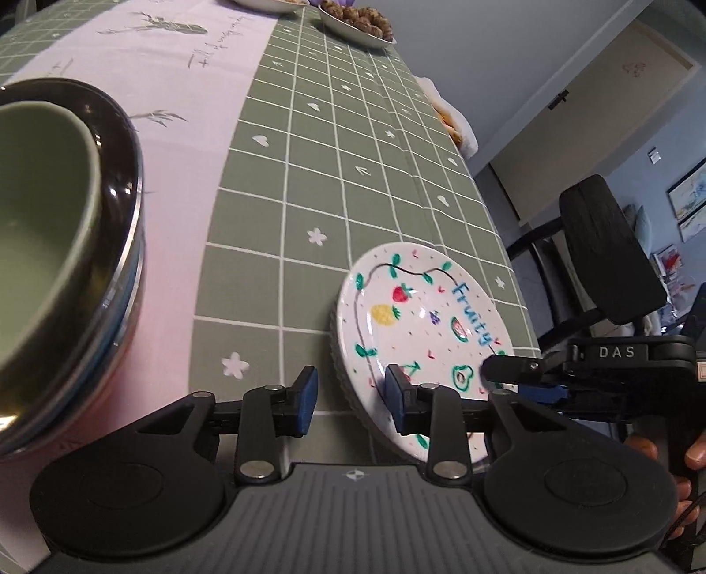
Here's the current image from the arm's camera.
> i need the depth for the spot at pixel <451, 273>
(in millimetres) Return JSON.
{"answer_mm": 224}
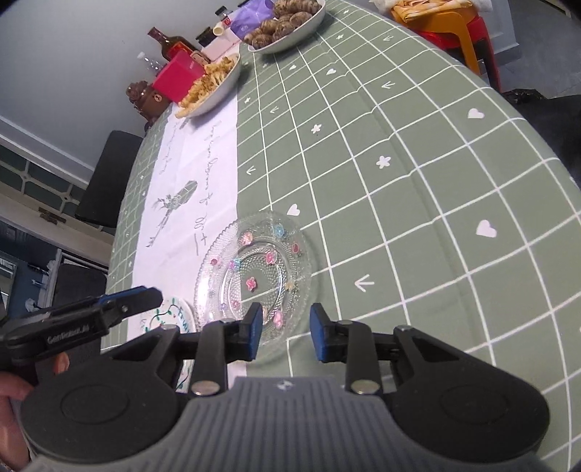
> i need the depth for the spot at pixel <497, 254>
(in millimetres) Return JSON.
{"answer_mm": 138}
